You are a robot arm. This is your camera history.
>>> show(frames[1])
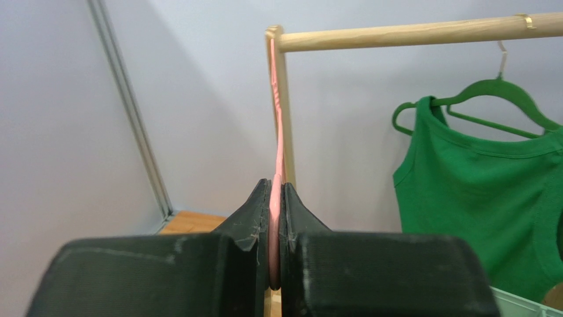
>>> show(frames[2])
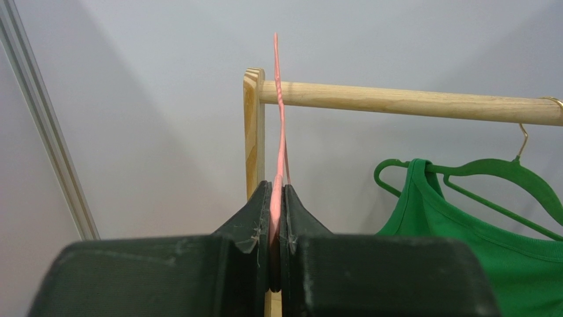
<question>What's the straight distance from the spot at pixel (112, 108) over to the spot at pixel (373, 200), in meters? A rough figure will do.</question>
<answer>0.62 metres</answer>
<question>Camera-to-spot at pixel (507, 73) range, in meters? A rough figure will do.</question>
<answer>0.47 metres</answer>
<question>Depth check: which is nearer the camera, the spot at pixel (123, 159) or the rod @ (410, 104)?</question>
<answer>the rod @ (410, 104)</answer>
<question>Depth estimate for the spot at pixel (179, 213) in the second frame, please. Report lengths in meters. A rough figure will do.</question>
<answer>0.74 metres</answer>
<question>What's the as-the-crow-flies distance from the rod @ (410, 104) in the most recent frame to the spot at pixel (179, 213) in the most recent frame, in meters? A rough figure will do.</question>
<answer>0.62 metres</answer>
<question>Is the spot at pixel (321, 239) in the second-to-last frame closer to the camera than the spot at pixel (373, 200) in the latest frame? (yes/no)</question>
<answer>yes</answer>
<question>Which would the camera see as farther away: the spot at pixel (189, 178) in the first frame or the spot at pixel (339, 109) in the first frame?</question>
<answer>the spot at pixel (189, 178) in the first frame</answer>
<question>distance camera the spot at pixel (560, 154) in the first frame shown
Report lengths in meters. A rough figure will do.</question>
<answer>0.34 metres</answer>
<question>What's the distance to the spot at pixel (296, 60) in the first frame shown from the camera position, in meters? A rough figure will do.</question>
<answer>0.67 metres</answer>
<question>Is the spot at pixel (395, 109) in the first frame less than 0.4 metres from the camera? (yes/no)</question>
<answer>no</answer>
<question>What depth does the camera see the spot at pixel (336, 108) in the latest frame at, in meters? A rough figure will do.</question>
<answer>0.34 metres</answer>
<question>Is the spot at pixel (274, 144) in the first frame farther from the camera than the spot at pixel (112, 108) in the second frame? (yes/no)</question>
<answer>yes</answer>
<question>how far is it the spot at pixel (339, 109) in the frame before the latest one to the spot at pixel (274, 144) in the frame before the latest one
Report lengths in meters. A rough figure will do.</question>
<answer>0.20 metres</answer>
